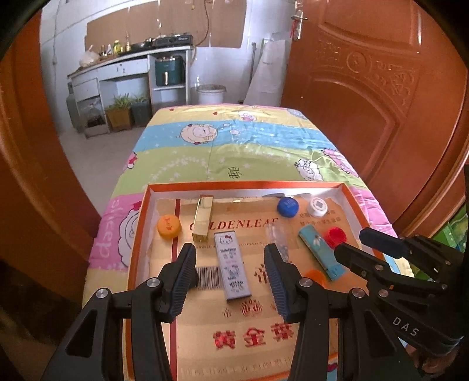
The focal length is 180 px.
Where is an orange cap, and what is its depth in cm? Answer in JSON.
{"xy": [168, 225], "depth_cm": 20.5}
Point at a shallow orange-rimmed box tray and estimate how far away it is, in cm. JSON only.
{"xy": [165, 197], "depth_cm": 23.9}
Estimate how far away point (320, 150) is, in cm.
38.1
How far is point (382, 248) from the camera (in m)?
0.13
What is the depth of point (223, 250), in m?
0.19
